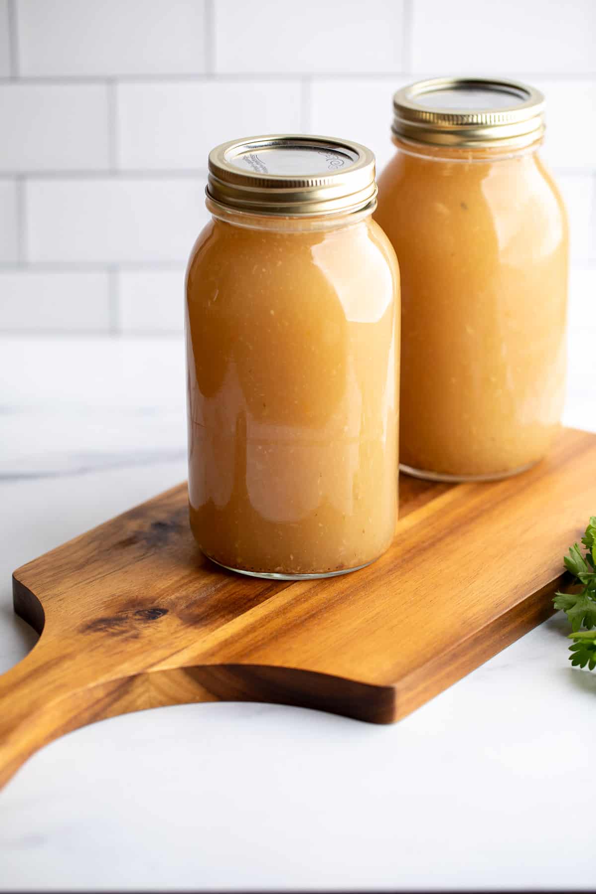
How wide is the glass mason jar at [293, 361] where the fingers would close on it? Reply in plain English. Answer: 110 millimeters wide.
At what distance from the camera does the gold metal lid at [291, 175] appear? Reply in plain English. Answer: It's roughly 892 millimeters from the lens.
Tell me how long the glass mason jar at [293, 361] is, end to end. Reply in plain English. Answer: around 233 millimeters
wondering how long the gold metal lid at [291, 175] is
Reply in plain English. Answer: Around 85 millimeters long.
